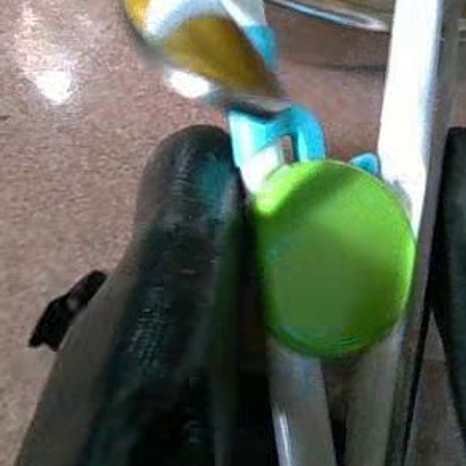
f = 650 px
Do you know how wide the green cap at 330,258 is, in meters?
Probably around 0.019 meters.
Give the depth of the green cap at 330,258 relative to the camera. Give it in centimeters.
Estimated at 8.0 centimeters.
